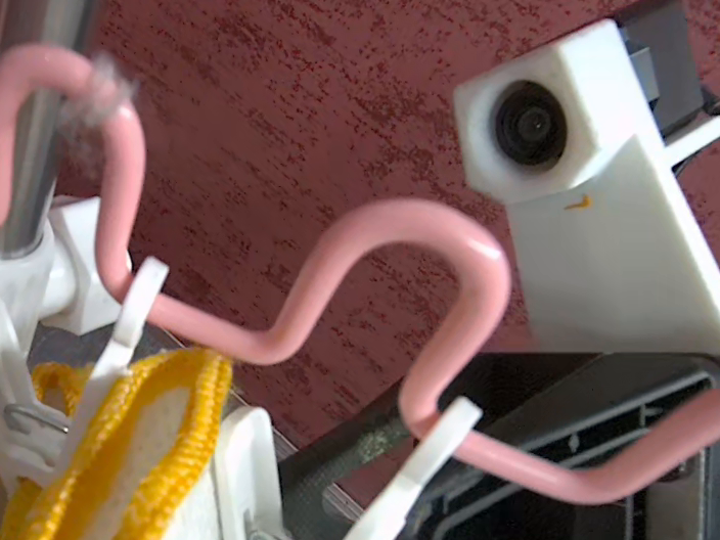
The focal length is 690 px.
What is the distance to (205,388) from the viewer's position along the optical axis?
0.101m

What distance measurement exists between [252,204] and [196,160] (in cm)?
6.9

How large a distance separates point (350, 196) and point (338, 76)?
93mm

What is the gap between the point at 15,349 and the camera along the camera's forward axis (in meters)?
0.126

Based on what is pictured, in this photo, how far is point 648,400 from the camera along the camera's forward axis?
0.546 ft

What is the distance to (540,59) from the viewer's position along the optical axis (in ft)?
0.615

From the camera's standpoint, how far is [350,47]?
0.599 m

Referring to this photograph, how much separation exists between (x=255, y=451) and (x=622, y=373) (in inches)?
3.56

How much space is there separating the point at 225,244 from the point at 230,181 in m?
0.063

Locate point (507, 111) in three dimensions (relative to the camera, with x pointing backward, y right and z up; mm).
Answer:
(-199, 32, 34)

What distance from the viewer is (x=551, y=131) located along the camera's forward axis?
19.5cm

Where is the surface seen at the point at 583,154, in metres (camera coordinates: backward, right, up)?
(-0.188, 0.046, 0.022)

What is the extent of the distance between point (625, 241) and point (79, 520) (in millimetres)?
160

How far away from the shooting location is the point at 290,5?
0.600 meters

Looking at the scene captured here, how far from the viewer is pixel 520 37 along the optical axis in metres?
0.560

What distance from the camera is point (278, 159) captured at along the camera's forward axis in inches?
25.76

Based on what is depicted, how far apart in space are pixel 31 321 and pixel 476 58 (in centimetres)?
48.2

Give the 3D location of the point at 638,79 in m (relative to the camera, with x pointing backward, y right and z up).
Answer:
(-0.195, 0.058, 0.038)
